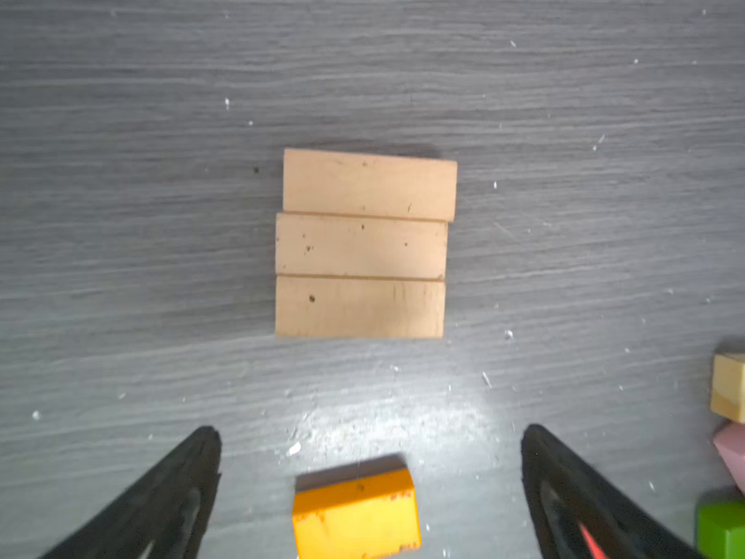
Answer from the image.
Carrying the tan wood block seen at (735, 373) to the tan plank seen at (323, 245) means a horizontal move to the left in the frame.
To get to the spot where the yellow block seen at (354, 519) is, the tan wood block seen at (735, 373) should go, by the camera's axes, 8 inches left, 2 inches down and 1 inch back.
The answer for where the yellow block seen at (354, 519) is vertically in the image relative to the plain tan wooden block seen at (332, 183) is down.
The plain tan wooden block seen at (332, 183) is, relative to the gripper in this image, on the left.
best vertical move in the frame to get closer to the tan plank seen at (323, 245): up
